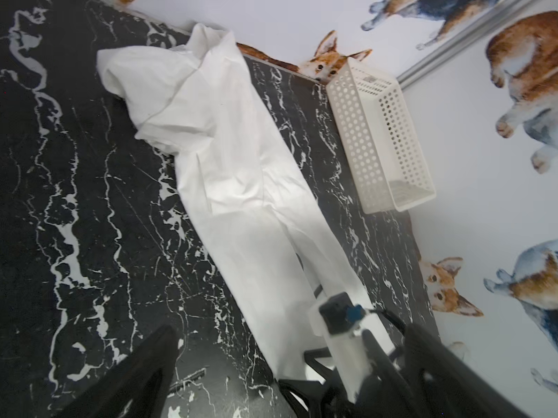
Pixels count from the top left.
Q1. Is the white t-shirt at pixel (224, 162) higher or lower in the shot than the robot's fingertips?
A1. higher

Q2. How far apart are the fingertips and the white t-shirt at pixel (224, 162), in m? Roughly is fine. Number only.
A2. 0.28

